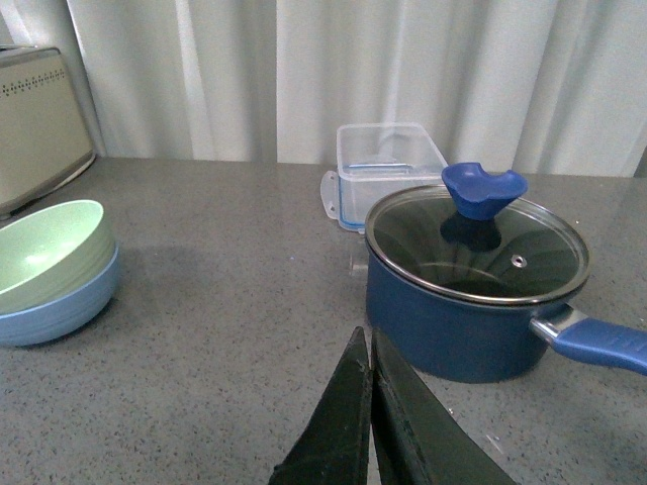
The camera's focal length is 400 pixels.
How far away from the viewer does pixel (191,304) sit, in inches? Approx. 15.1 inches.
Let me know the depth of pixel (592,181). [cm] Approx. 64.2 centimeters.
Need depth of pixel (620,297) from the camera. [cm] Approx. 39.8 centimeters.
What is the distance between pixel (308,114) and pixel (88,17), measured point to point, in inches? Approx. 13.7 inches.
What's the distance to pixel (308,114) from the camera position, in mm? Approx. 647 millimeters.
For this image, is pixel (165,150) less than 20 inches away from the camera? No.
